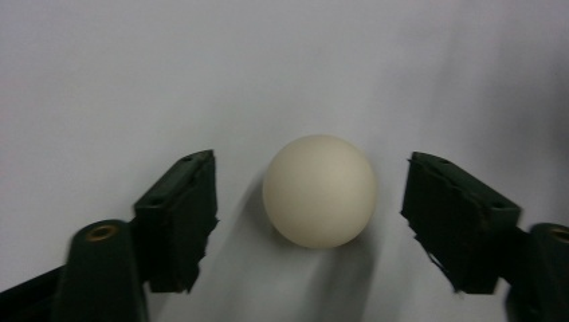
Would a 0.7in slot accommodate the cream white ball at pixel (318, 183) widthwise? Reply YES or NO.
NO

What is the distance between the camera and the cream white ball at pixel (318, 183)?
~88mm

